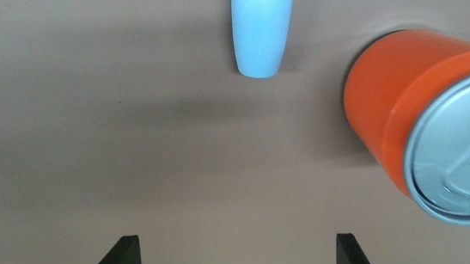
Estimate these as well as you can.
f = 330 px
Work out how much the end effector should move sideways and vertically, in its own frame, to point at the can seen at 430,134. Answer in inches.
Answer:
7 in right, 1 in up
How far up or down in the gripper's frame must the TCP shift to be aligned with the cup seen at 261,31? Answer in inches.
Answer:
5 in up
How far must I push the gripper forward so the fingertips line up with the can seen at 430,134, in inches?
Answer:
6 in
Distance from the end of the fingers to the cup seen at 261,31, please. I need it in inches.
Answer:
11 in
